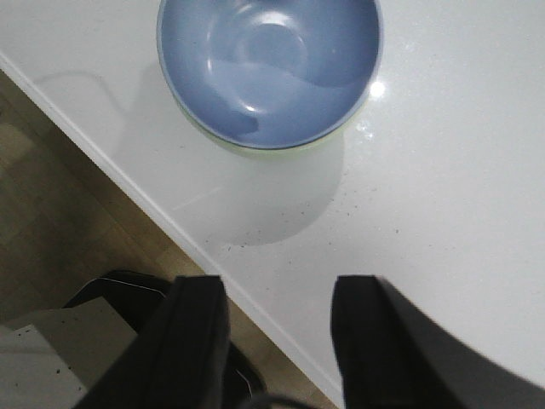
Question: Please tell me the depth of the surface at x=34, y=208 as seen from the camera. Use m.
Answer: 1.211m

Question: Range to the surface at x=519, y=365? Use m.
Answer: 0.266m

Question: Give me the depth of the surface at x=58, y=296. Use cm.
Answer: 113.9cm

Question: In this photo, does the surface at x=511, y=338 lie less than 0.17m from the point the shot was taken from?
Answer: no

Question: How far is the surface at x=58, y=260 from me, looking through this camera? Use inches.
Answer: 46.0in

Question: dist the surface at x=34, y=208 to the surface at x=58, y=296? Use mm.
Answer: 266mm

